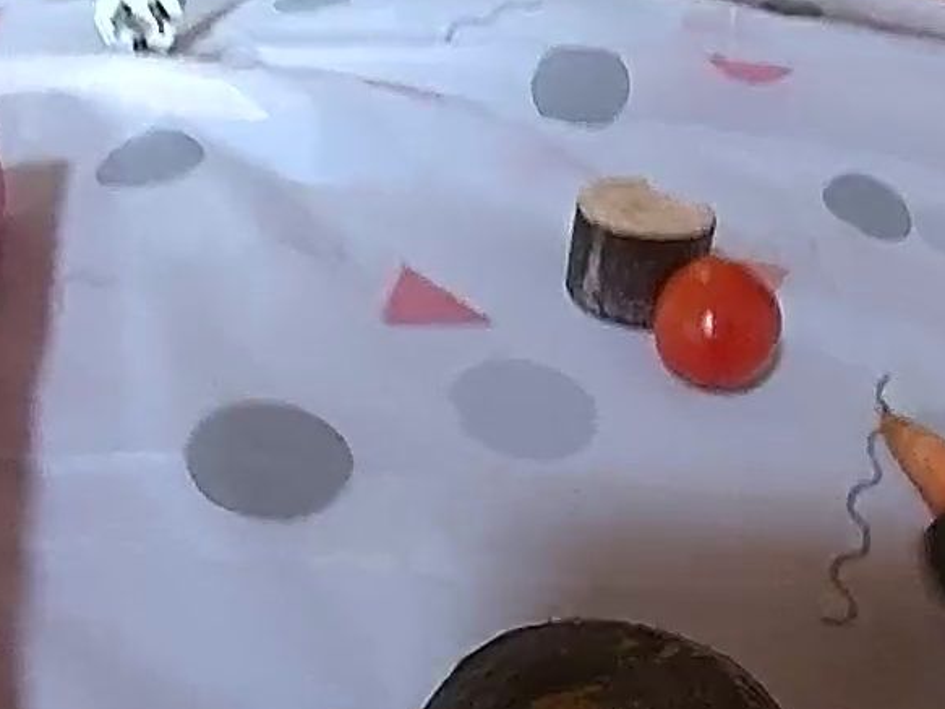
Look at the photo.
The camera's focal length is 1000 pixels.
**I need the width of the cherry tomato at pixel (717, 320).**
About 2.7 centimeters.

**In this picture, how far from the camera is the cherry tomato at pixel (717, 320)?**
About 20.7 centimeters.

